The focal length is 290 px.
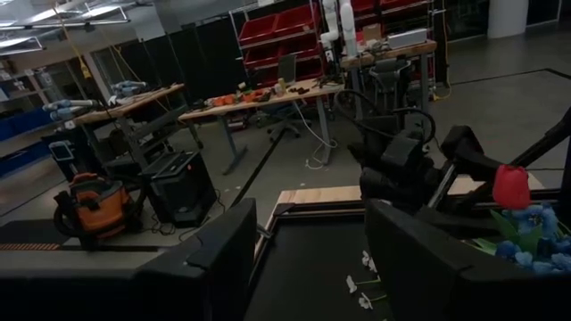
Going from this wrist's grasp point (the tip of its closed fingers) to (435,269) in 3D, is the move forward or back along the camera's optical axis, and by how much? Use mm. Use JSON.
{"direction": "back", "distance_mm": 45}

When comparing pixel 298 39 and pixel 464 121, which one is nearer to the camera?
pixel 464 121

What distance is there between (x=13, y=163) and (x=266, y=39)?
162.79 inches

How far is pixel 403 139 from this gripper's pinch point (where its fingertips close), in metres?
0.31

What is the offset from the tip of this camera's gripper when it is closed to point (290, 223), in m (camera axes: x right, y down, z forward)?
(-0.001, 0.162, 0.763)

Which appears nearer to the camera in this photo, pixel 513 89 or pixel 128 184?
pixel 128 184

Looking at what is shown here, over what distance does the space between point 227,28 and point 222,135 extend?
1.63 m

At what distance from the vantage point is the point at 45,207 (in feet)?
12.12

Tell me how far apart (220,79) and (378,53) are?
2.79 m

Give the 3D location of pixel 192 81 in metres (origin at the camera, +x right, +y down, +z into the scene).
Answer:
(-1.511, -1.300, 4.581)

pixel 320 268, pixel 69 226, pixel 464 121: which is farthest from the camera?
pixel 464 121

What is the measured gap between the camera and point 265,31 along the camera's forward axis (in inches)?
154.76

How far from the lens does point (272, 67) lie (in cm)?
368.1

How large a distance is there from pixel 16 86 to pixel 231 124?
135.77 inches

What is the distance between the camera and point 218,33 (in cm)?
439.4

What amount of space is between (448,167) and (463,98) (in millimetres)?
4038

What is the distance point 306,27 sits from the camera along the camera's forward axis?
12.043ft

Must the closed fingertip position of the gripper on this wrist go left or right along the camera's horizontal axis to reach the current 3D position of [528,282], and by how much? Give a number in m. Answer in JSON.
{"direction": "right", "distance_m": 0.026}

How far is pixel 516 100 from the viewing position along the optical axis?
3311 millimetres

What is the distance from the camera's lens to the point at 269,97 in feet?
9.54

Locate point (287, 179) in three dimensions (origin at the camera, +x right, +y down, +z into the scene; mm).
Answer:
(4, 167, 2955)

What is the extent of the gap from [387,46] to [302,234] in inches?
88.39

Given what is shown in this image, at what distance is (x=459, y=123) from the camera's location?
10.308 ft

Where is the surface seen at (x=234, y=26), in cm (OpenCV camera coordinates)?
(-78.9, -203.8, 427.6)

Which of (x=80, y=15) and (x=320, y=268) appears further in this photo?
(x=80, y=15)

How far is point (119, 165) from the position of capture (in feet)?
11.15

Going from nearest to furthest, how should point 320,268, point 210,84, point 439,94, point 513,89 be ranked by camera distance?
point 320,268 → point 513,89 → point 439,94 → point 210,84
